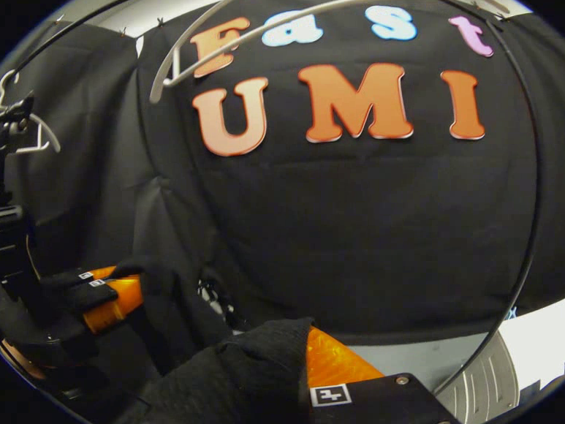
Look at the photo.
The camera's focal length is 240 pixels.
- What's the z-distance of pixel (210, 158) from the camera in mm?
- About 922 mm.
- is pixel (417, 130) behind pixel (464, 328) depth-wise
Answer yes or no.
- No.
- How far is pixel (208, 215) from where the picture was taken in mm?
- About 1033 mm.
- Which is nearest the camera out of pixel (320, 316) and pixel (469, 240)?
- Pixel (469, 240).
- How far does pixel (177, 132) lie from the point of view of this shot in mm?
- About 889 mm.
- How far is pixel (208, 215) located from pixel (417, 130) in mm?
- About 946 mm.
